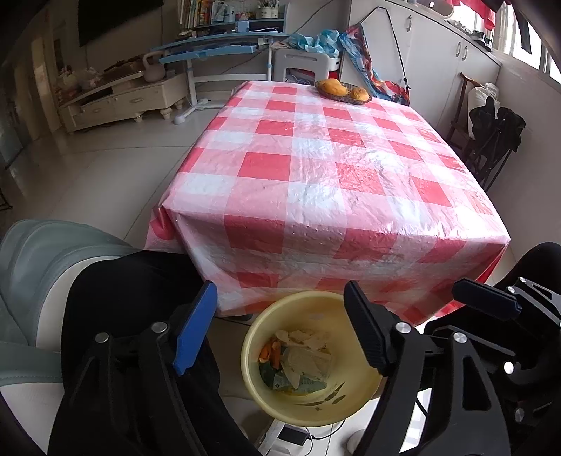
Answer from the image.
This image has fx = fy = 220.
How far off is the fruit dish @ (344, 91) from the yellow bin @ (337, 407)? Roughly is fine. Tell me briefly. Answer: Straight line: 642 millimeters.
How far off is the yellow basin @ (309, 365) from the checked tablecloth @ (316, 168)? Roughly is fine. Tell me briefly. Answer: Straight line: 415 millimeters.
How far off is the surface at (178, 248) from the surface at (164, 160)? Roughly is fine. Tell me briefly. Answer: Straight line: 949 millimeters.
How far off is the surface at (282, 403) from the surface at (206, 89)? Roughly is fine. Tell me briefly. Answer: Straight line: 1876 millimeters.
How far off is the surface at (131, 155) from the surface at (337, 277)? Roughly is fine. Tell me briefly. Answer: Straight line: 1305 millimeters.
What is the distance between the camera and the yellow bin @ (337, 407)? Roughly is fine. Tell me briefly. Answer: I'd estimate 251 millimeters.
